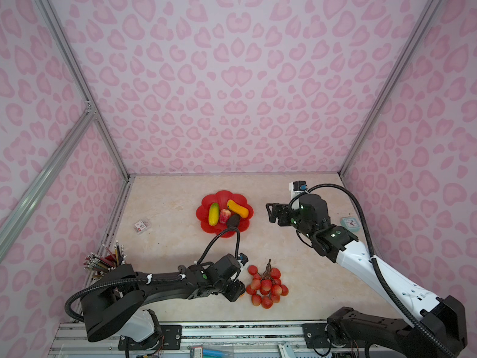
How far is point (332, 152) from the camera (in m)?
1.173
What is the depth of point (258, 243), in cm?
97.0
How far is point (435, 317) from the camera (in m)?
0.394
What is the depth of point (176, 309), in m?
0.811
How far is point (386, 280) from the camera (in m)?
0.457
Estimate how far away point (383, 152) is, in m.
0.972
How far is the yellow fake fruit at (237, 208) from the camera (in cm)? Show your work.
Edges: (226, 202), (248, 215)
True span ≈ 11.5 cm
Span in the image = √((248 - 226)² + (215 - 202)²) = 26 px
Focal length ≈ 230 px
Depth = focal length × true span / span in the image = 230 × 11.5 / 26 = 101.7 cm
